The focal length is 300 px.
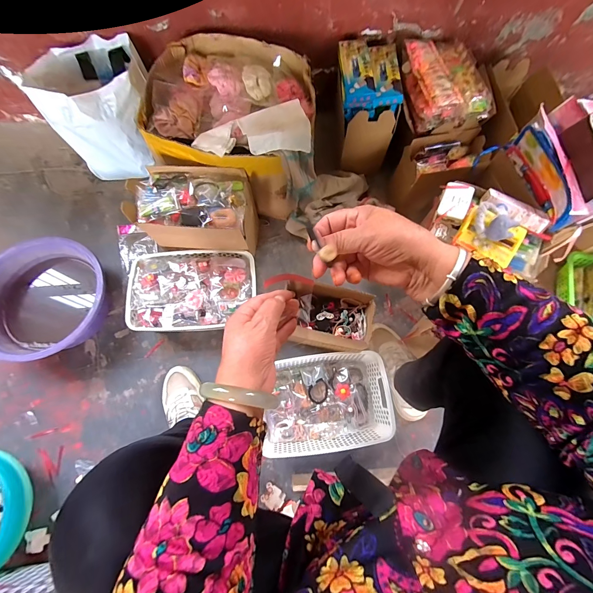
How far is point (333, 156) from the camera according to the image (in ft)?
3.327

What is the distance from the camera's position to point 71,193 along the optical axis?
889mm

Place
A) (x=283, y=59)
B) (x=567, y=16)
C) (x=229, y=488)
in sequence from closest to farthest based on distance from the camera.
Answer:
(x=229, y=488), (x=283, y=59), (x=567, y=16)

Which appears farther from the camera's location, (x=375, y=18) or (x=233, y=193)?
(x=375, y=18)

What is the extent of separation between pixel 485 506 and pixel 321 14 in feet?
3.327

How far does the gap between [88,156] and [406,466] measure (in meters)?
1.042

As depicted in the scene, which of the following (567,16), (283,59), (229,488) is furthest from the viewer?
(567,16)

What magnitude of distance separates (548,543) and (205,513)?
23.2 centimetres

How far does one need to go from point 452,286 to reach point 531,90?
0.983 metres

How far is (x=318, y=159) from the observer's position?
1.065 metres

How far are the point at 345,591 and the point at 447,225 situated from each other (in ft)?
2.144

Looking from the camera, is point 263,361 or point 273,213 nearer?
point 263,361

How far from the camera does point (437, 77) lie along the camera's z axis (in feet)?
2.430

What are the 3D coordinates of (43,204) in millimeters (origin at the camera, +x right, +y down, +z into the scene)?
(-740, -270, 873)

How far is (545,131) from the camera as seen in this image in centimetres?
60.6

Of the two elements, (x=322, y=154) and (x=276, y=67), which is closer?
(x=276, y=67)

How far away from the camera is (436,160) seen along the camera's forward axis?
2.602 feet

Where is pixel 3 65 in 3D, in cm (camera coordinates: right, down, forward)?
(-77.6, -61.2, 78.9)

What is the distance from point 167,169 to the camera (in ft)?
2.213

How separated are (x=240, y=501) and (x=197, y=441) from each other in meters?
0.059

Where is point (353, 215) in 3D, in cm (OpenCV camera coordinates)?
(5.7, -8.1, 30.0)

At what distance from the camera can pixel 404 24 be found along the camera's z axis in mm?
782

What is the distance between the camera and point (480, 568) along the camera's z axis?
18.9 cm
